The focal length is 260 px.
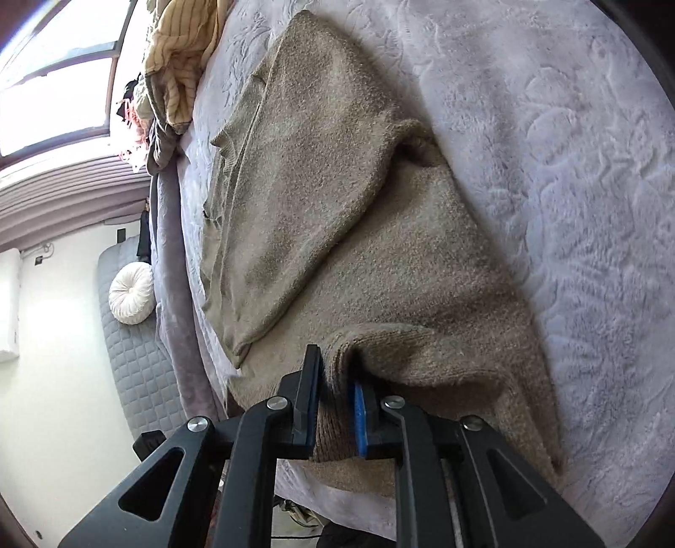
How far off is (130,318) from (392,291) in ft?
4.949

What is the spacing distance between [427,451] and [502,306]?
5.7cm

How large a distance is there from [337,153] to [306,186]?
0.036 metres

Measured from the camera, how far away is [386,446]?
6.6 cm

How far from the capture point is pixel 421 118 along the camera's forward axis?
9.4 centimetres

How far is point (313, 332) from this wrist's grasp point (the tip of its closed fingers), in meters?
0.057

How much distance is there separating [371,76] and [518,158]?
0.274 ft

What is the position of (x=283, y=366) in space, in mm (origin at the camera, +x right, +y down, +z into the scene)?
(-49, 80, 252)

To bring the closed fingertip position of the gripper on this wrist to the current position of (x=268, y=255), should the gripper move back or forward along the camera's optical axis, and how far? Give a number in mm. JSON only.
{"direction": "forward", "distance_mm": 78}

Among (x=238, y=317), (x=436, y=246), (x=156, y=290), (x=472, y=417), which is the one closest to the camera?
(x=472, y=417)

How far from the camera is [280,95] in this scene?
0.148 metres

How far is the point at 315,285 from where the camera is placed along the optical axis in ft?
0.572

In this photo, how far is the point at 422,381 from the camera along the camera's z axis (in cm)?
8.8

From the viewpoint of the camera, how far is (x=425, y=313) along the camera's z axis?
10.8 cm

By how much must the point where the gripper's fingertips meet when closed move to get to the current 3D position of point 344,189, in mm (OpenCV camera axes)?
(6, -89, 3)

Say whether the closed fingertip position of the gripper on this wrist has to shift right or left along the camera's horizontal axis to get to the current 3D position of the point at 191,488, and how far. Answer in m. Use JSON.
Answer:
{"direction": "left", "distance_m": 0.036}

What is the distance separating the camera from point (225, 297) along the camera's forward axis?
343 millimetres

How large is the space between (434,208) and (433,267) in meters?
0.024

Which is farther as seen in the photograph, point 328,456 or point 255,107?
point 255,107

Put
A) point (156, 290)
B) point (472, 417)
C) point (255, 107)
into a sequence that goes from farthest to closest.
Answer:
1. point (156, 290)
2. point (255, 107)
3. point (472, 417)

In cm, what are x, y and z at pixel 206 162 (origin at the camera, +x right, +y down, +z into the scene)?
(-18.0, -18.1, 31.4)

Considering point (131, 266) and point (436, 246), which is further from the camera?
point (131, 266)

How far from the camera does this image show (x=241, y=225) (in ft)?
0.811

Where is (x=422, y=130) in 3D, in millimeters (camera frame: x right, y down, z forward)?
(40, -68, 93)

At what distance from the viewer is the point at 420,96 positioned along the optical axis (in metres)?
0.090

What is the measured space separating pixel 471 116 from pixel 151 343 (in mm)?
1540

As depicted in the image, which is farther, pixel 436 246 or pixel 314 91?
pixel 314 91
